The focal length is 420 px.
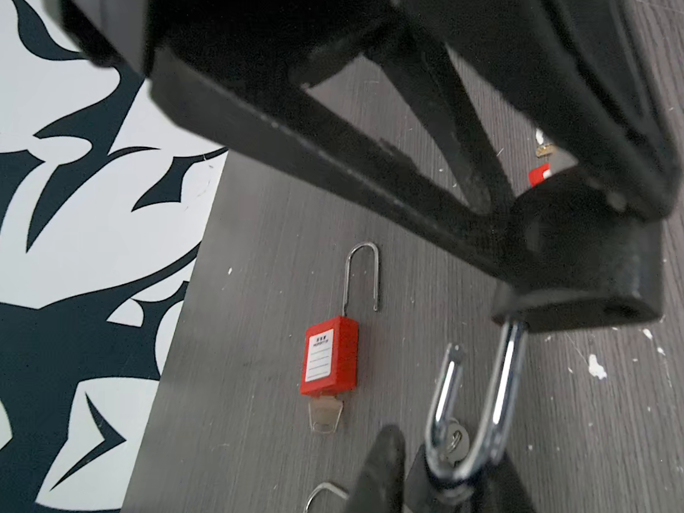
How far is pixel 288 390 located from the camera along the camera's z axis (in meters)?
0.38

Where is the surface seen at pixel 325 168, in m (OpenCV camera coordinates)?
(-0.002, -0.015, 0.079)

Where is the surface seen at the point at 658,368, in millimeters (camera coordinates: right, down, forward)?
(140, 48, 166)

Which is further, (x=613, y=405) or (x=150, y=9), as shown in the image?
(x=613, y=405)

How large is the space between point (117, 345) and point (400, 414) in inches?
16.93

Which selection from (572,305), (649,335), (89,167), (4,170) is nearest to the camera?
(572,305)

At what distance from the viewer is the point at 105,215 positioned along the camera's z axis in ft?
1.99

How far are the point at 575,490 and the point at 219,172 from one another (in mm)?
643

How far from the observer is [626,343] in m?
0.18

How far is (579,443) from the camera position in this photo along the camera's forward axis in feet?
0.61

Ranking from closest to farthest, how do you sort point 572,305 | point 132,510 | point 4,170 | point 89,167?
1. point 572,305
2. point 132,510
3. point 4,170
4. point 89,167

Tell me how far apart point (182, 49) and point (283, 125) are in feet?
0.06

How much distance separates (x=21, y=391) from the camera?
1.741 feet

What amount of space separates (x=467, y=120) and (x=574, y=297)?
0.160 feet

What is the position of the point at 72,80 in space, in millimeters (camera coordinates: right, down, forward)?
(-336, -216, 612)

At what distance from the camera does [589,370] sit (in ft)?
0.62

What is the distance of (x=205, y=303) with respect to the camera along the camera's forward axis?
1.829ft

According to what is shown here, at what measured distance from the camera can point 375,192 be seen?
7.9 centimetres

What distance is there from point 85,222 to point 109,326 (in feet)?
0.40

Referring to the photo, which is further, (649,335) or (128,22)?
(649,335)

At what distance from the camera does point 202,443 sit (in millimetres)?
454

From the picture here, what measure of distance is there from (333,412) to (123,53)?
279 millimetres

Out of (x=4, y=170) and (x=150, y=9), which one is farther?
(x=4, y=170)
